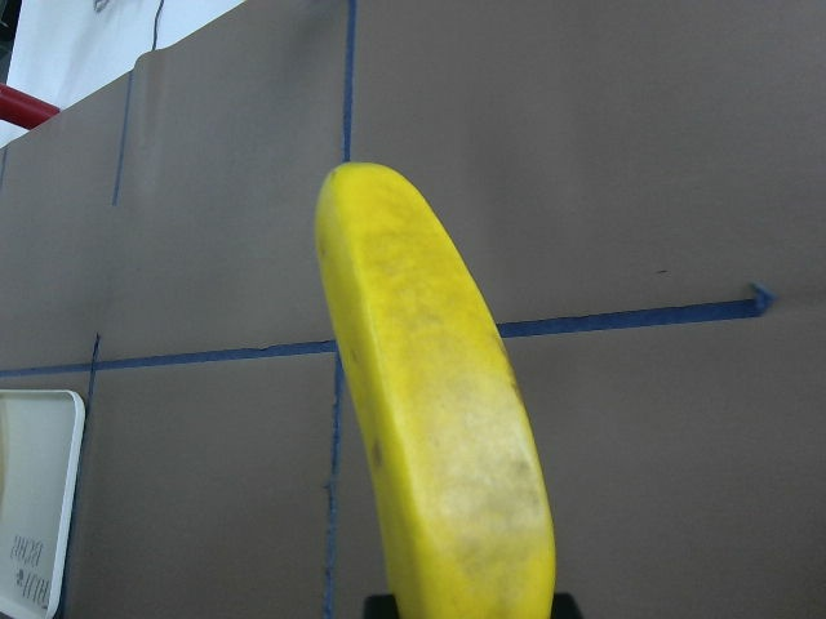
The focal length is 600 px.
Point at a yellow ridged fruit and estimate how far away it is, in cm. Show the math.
Position in the image: (440, 409)
Endpoints: (356, 410), (512, 376)
Span in pixels = sqrt((512 - 356)**2 + (410 - 376)**2) = 160 px
Physical span ~ 3.7 cm
Depth = focal length * physical span / span in pixels = 600 * 3.7 / 160 = 13.9 cm
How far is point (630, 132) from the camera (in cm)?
38.2
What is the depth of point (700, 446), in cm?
32.6
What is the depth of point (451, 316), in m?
0.14
